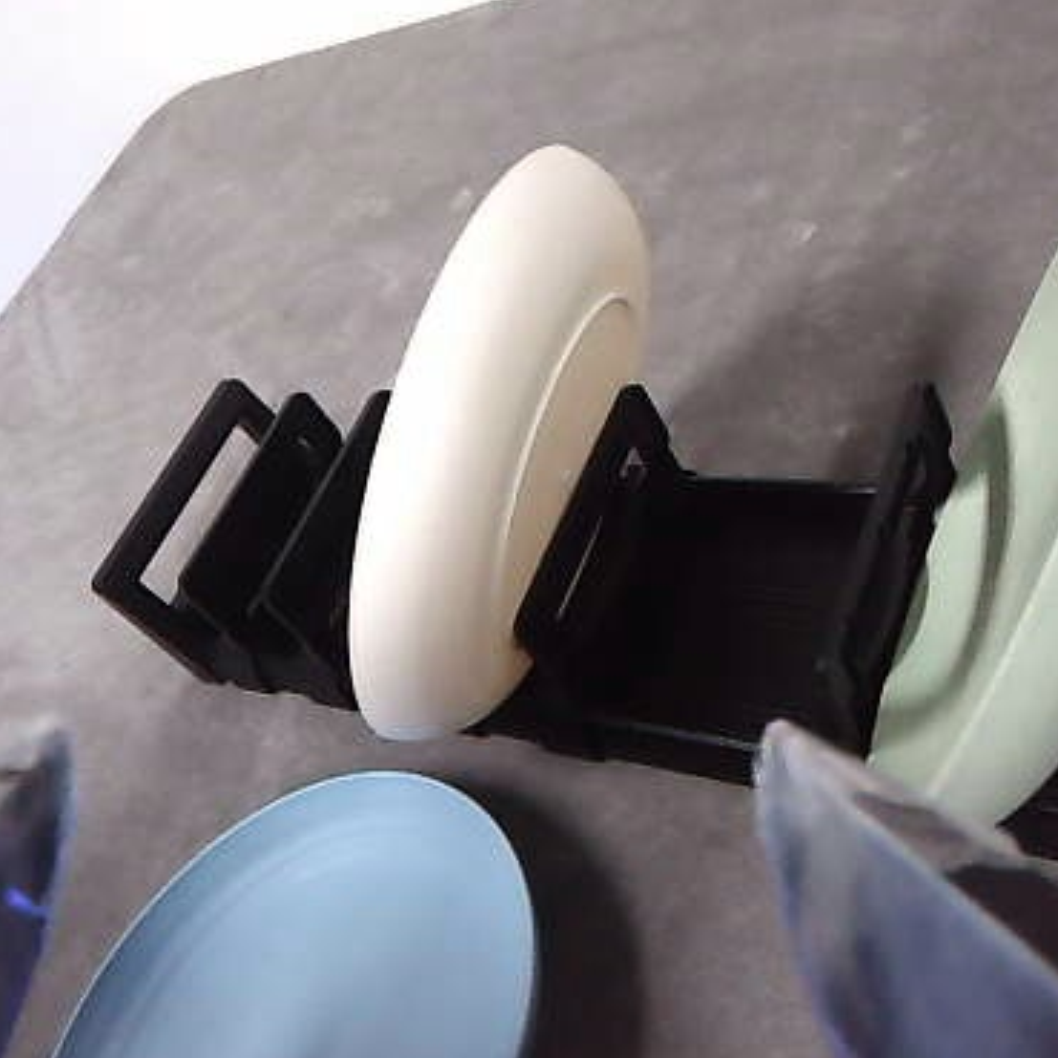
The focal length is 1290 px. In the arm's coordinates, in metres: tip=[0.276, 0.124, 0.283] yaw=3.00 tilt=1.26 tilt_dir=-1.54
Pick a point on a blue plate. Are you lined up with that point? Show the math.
Blue plate: pixel (288, 979)
Where the gripper would land if lowered straight down: below the image
Error right in the image ≈ -0.193 m
Error up in the image ≈ 0.153 m
Image right, in the arm's axes = (cos(yaw), sin(yaw)) = (cos(3.00), sin(3.00)) = (-0.990, 0.141)
Image up, in the arm's axes = (-sin(yaw), cos(yaw)) = (-0.141, -0.990)
Move = error right × image right + error up × image up = -0.193 × (-0.990, 0.141) + 0.153 × (-0.141, -0.990) = (0.169, -0.179) m
New position = tip + move = (0.276, 0.124) + (0.169, -0.179) = (0.445, -0.055) m
Length of the move = √(0.169² + (-0.179)²) = 0.246 m
Lined up (within 0.02 m)? 0.246 ≥ 0.02, so no
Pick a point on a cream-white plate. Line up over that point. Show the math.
Cream-white plate: pixel (500, 431)
Where the gripper would land if lowered straight down: below the image
Error right in the image ≈ -0.030 m
Error up in the image ≈ 0.189 m
Image right, in the arm's axes = (cos(yaw), sin(yaw)) = (cos(3.00), sin(3.00)) = (-0.990, 0.141)
Image up, in the arm's axes = (-sin(yaw), cos(yaw)) = (-0.141, -0.990)
Move = error right × image right + error up × image up = -0.030 × (-0.990, 0.141) + 0.189 × (-0.141, -0.990) = (0.003, -0.191) m
New position = tip + move = (0.276, 0.124) + (0.003, -0.191) = (0.279, -0.067) m
Length of the move = √(0.003² + (-0.191)²) = 0.191 m
Lined up before the move (within 0.02 m)? 0.191 ≥ 0.02, so no
